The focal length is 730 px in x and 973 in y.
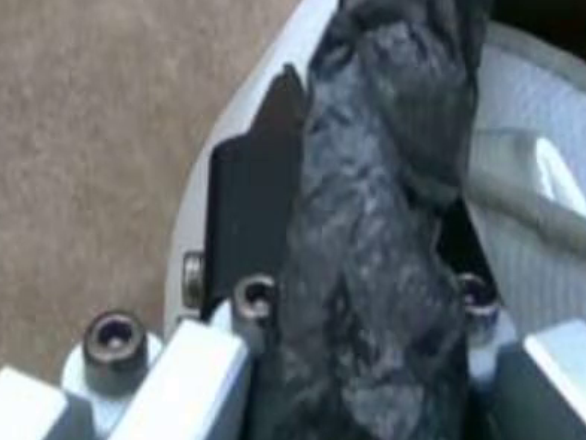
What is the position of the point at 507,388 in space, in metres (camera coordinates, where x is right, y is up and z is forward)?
(0.028, -0.016, 0.098)

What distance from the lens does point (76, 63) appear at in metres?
0.475

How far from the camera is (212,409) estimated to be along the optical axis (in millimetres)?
85

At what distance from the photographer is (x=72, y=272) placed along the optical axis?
0.436 m

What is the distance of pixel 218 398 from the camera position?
0.283ft

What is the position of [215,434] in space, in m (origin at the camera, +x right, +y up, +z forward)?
(-0.009, -0.018, 0.085)

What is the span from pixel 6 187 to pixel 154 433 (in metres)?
0.393

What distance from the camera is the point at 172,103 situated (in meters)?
0.487

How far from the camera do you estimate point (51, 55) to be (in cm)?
47.0

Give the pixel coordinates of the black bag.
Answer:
(383, 214)

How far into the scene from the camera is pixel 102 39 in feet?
1.592

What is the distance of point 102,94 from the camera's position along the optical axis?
0.474m
